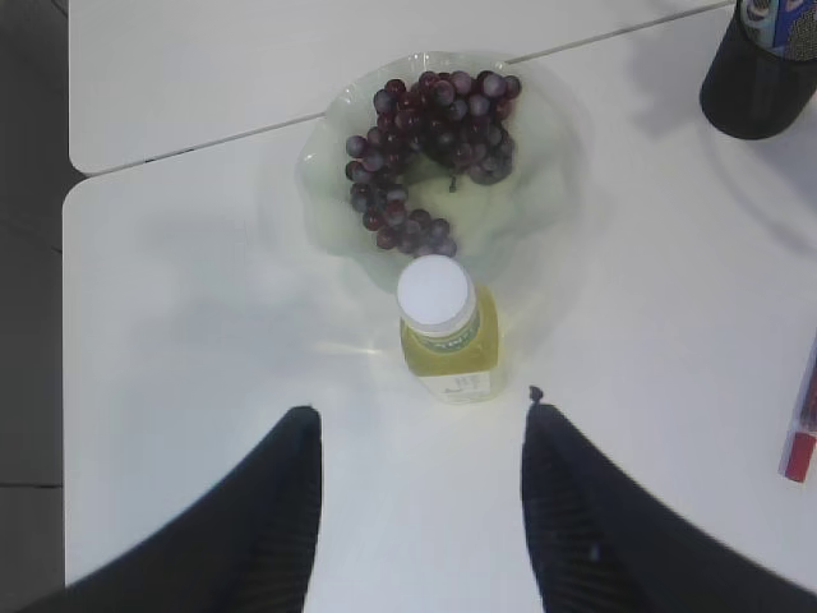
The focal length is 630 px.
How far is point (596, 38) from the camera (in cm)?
59.1
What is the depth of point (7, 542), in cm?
92.4
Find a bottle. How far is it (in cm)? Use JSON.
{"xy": [449, 325], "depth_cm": 32.2}
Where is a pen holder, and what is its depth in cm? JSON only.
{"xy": [756, 92], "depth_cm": 48.4}
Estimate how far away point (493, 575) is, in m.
0.46
